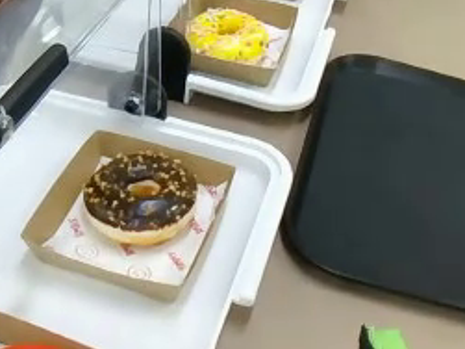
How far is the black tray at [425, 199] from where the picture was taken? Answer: About 58.9 centimeters
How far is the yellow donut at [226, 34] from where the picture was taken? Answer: About 74.2 centimeters
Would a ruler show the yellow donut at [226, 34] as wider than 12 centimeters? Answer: No
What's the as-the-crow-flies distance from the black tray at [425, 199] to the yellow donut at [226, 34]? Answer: About 28.8 centimeters
